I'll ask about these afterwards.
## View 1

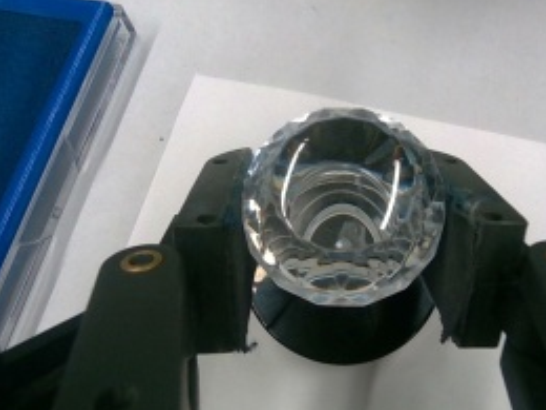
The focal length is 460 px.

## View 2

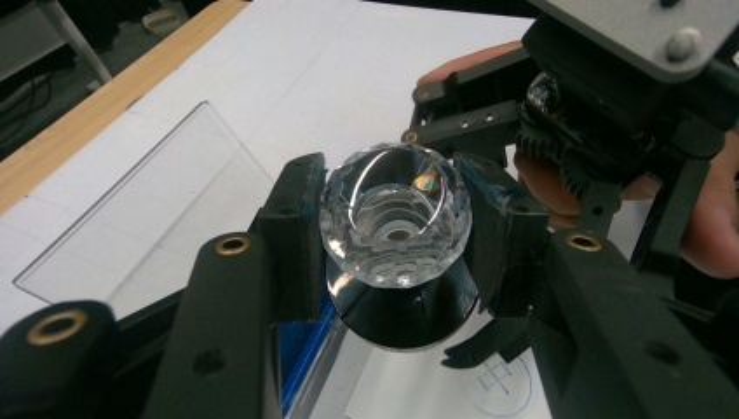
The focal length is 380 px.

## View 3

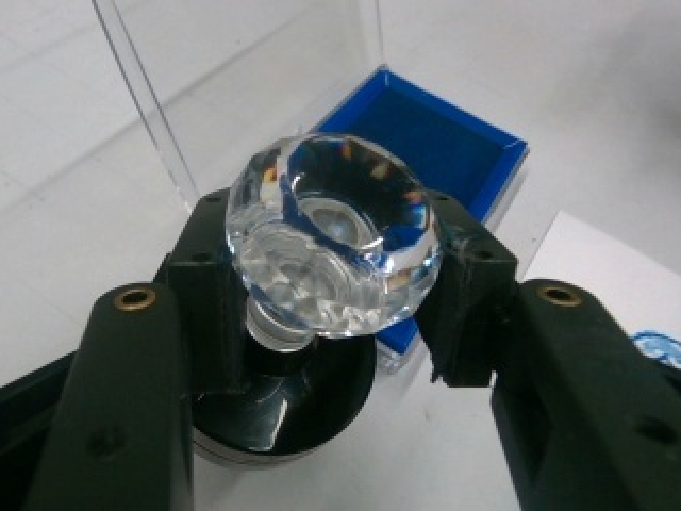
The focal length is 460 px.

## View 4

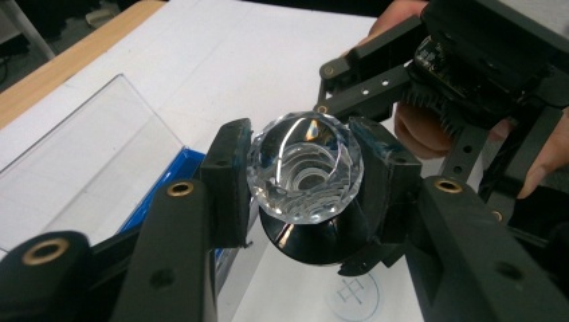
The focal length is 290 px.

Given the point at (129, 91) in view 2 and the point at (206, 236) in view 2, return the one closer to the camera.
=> the point at (206, 236) in view 2
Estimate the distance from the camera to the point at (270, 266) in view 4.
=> 0.223 m
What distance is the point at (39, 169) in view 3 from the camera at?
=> 0.186 m
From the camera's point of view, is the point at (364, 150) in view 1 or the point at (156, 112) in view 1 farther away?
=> the point at (156, 112) in view 1
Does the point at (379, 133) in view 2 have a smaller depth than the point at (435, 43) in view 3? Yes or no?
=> no
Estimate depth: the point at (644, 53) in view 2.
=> 0.109 m
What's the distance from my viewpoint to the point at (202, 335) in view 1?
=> 0.087 m
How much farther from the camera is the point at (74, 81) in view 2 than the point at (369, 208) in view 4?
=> 1.510 m
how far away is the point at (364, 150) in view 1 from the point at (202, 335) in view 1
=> 0.052 m
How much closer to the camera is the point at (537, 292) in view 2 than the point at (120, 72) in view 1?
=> 0.088 m
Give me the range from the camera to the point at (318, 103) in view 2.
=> 0.373 m
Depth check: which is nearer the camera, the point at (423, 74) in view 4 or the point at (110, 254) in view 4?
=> the point at (110, 254) in view 4
